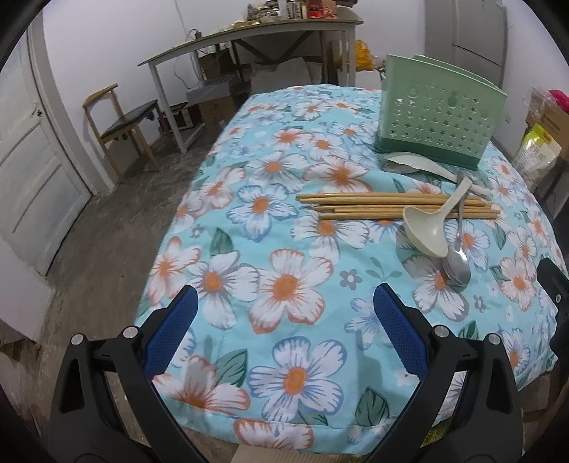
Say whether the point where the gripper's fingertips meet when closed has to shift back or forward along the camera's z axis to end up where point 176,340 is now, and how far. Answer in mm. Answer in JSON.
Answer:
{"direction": "back", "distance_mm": 50}

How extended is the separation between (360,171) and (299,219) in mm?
86

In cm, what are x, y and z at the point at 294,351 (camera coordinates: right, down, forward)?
(0.6, 8.5, 13.2)

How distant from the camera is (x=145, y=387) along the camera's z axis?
0.038 meters

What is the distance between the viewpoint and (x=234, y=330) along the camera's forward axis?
0.144 meters

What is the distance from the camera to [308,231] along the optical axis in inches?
7.53

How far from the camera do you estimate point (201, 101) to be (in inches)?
45.15

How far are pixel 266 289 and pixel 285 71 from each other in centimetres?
154.5

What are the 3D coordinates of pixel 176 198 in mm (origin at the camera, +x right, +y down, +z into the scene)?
(-572, -150, 1041)

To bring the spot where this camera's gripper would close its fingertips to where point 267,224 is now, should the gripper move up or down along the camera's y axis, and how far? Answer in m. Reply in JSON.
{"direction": "up", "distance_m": 0.036}

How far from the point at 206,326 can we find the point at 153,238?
0.918 meters

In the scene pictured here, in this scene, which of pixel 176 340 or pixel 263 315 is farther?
pixel 263 315

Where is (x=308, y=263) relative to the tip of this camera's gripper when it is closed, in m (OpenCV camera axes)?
(0.018, -0.006, 0.043)

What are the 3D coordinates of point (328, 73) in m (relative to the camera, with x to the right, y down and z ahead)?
(0.347, -1.260, 1.453)

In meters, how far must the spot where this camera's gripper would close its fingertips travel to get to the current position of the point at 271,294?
0.034

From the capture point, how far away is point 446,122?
0.684 ft

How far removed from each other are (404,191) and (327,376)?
0.194 meters

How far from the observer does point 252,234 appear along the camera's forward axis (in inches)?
7.57

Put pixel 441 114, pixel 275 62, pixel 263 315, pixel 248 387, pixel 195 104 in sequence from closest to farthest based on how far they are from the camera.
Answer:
pixel 248 387, pixel 263 315, pixel 441 114, pixel 195 104, pixel 275 62

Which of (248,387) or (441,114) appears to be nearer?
(248,387)

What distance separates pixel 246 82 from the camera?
4.054 feet

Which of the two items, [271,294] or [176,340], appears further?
[271,294]

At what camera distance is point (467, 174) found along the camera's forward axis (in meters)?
0.229

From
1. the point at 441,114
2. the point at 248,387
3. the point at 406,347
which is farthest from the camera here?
the point at 441,114

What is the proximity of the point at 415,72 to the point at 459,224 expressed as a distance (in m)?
0.178

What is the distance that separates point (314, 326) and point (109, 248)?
3.934ft

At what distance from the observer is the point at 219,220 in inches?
8.09
